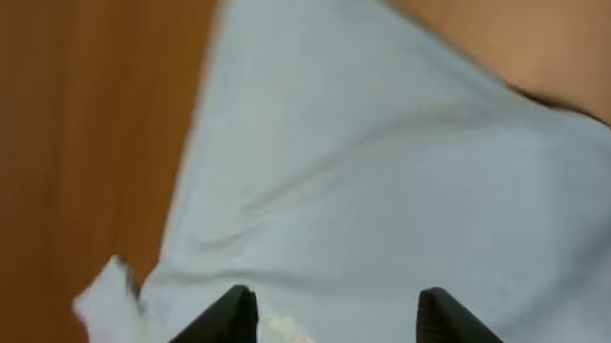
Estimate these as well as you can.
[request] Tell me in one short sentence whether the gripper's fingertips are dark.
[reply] Yes, the gripper's fingertips are black.
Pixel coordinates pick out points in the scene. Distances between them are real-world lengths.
[request] What is the direct line distance between the point at [95, 233] and the point at [209, 283]?
[reply] about 237 millimeters
[request] The point at [95, 233] and the point at [549, 260]: which of them is farther from the lens?
[reply] the point at [95, 233]
[request] Estimate the real-world distance between the point at [475, 191] and the blue cloth at [445, 182].
[reply] about 17 millimeters
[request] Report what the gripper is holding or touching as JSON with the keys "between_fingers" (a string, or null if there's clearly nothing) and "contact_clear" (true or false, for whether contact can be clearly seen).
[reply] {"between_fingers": "pale fabric", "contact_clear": false}
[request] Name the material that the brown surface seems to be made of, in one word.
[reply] Wood
